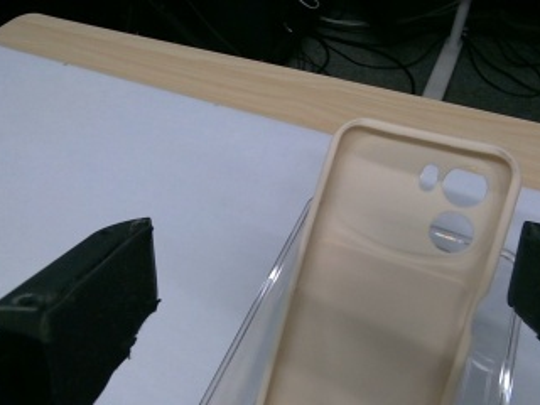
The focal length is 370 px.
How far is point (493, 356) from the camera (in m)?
0.197
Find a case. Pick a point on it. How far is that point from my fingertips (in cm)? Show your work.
Where the fingertips would meet: at (323, 230), depth ≈ 11.2 cm
Case: at (417, 188), depth ≈ 17.1 cm
Ahead = object depth - fingertip depth = 17.1 - 11.2 = 5.9 cm
Right of the fingertips ≈ 4.9 cm
Down from the fingertips ≈ -1.5 cm
Total distance = √(ahead² + right² + down²) = √(5.9² + 4.9² + (-1.5)²) = 7.8 cm
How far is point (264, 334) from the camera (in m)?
0.218
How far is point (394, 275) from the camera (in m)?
0.170
